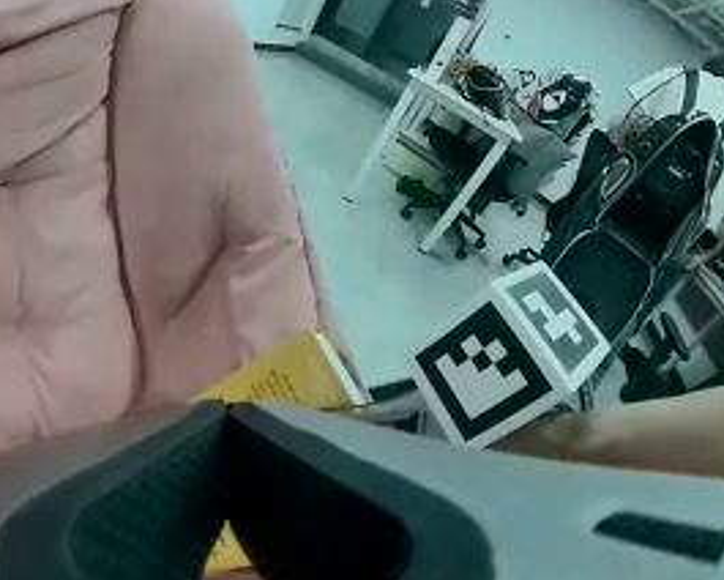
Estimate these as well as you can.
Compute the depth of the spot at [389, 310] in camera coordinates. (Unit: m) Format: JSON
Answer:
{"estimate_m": 1.847}
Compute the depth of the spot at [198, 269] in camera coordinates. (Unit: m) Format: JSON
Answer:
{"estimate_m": 0.409}
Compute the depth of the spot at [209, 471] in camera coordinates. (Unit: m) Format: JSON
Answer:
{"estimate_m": 0.100}
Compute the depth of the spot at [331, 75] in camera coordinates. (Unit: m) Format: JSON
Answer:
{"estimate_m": 4.271}
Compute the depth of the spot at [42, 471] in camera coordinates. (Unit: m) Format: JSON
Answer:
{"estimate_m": 0.062}
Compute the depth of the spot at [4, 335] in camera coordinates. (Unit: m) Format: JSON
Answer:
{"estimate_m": 0.307}
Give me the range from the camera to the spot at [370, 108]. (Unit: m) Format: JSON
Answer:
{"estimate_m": 3.972}
